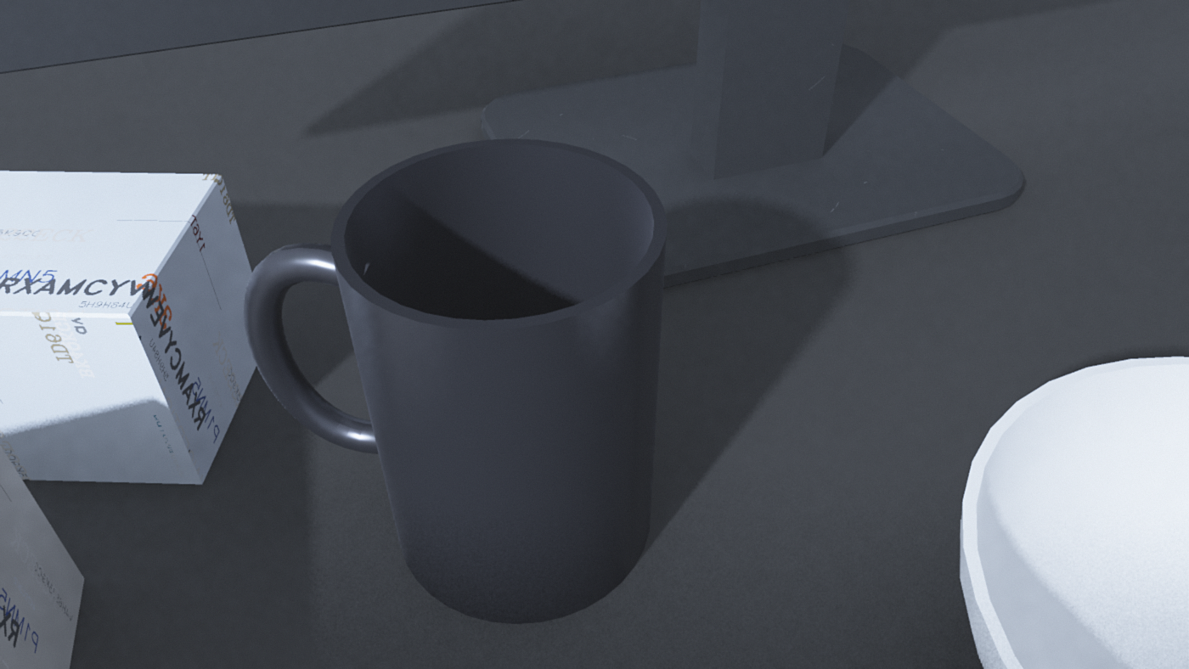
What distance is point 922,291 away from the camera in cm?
36.8

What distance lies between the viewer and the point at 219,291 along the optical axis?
0.997 ft

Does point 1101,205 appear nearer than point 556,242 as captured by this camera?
No

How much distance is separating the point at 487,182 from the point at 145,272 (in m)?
0.10

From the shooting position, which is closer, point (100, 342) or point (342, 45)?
point (100, 342)

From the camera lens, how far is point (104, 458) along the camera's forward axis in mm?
288

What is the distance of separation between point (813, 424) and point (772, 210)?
0.12 m

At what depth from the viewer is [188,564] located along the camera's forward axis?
0.27 metres

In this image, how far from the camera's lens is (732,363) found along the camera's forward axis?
337 millimetres

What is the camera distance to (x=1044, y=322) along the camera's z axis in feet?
1.16

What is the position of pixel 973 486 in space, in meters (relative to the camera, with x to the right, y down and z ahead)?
(0.091, 0.036, 0.222)

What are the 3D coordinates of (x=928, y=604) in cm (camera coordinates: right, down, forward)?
(9.4, 7.6, 26.1)

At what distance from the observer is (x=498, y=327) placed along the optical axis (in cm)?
18.7

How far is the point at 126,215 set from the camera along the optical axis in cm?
28.5

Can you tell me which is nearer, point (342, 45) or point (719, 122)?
point (719, 122)

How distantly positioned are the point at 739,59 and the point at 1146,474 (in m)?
0.21

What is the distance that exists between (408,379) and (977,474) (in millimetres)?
138
